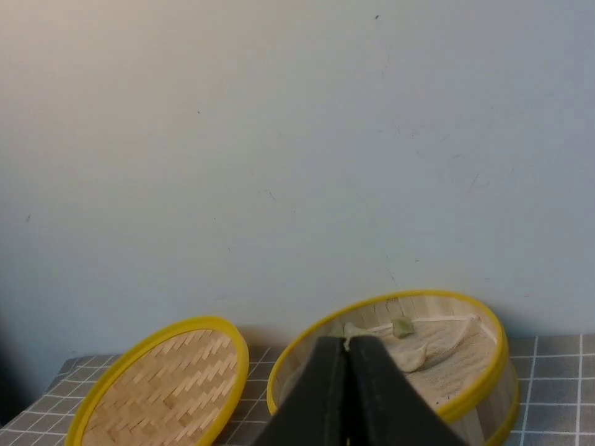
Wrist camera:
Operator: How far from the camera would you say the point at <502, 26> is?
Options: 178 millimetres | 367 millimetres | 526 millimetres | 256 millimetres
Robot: 526 millimetres
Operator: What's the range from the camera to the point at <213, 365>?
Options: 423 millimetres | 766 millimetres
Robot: 766 millimetres
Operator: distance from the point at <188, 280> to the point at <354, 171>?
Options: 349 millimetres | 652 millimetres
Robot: 349 millimetres
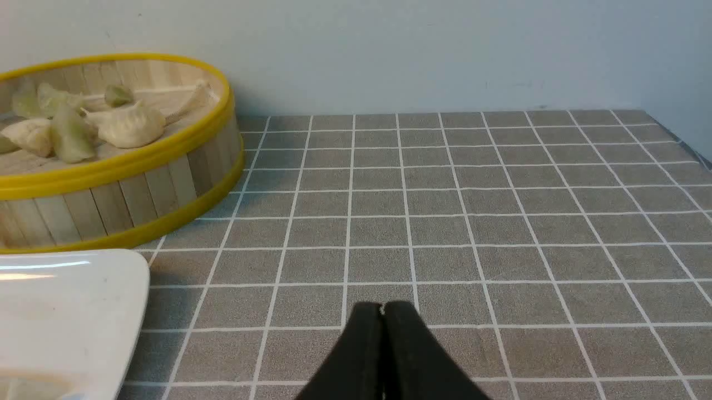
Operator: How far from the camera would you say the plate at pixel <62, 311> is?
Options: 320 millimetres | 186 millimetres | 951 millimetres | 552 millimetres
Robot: 320 millimetres
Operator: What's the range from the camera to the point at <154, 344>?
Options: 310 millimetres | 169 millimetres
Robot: 310 millimetres
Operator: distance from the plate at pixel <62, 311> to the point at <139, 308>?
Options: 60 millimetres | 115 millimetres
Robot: 60 millimetres
